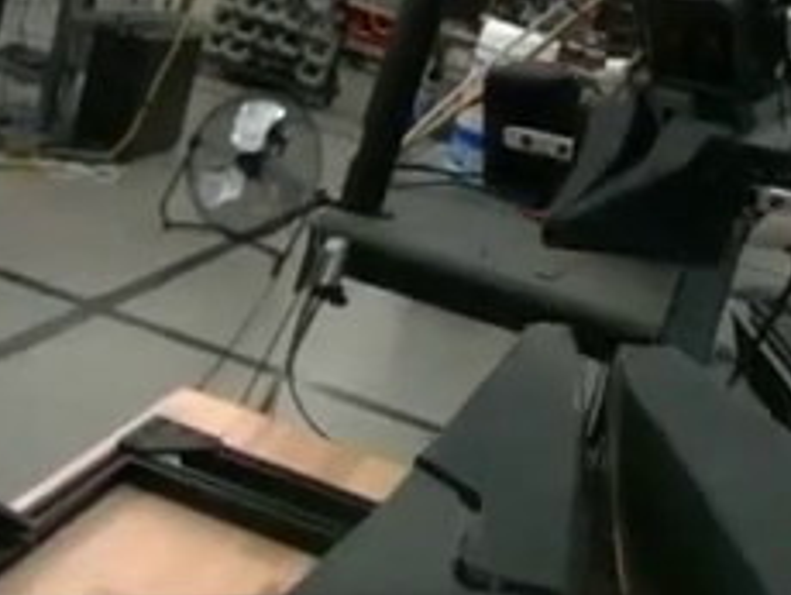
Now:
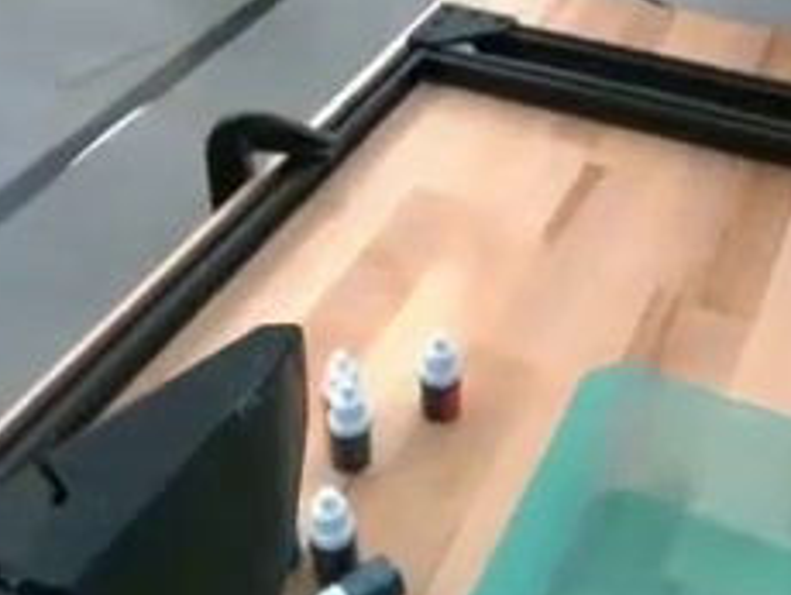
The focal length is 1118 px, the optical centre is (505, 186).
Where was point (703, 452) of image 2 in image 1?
out of view
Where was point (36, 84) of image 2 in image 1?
out of view
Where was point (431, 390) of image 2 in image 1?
out of view
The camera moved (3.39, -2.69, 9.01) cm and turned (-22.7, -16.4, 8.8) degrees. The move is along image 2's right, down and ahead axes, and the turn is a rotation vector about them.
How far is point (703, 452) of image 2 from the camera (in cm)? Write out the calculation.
In image 1: out of view, so can't triangulate
Depth by eye ≈ 48.4 cm
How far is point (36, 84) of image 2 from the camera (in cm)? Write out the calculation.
In image 1: out of view, so can't triangulate
Depth by eye ≈ 237.0 cm
